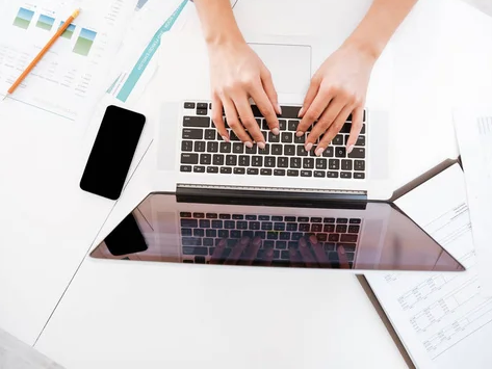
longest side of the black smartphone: 5.2 in
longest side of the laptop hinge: 10.1 in
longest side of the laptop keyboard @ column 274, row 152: 9.8 in
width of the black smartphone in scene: 2.3 in
